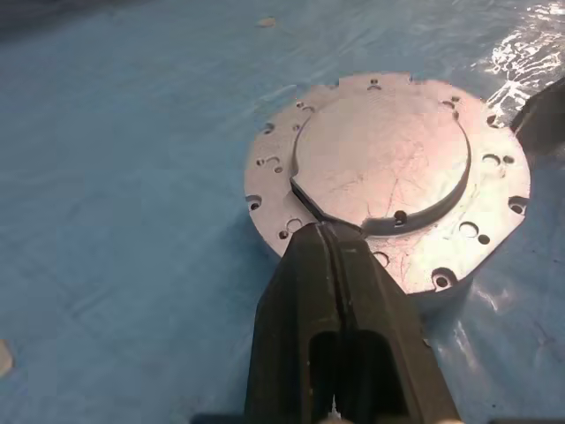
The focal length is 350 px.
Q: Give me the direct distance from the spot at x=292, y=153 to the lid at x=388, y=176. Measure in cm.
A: approximately 3.8 cm
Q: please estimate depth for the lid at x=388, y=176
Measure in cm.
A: approximately 11.5 cm
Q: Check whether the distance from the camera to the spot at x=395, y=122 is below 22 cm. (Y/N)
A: Y
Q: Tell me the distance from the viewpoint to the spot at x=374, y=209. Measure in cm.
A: approximately 10.9 cm
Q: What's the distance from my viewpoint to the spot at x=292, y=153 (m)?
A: approximately 0.133 m
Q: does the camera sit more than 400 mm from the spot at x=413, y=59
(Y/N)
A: N
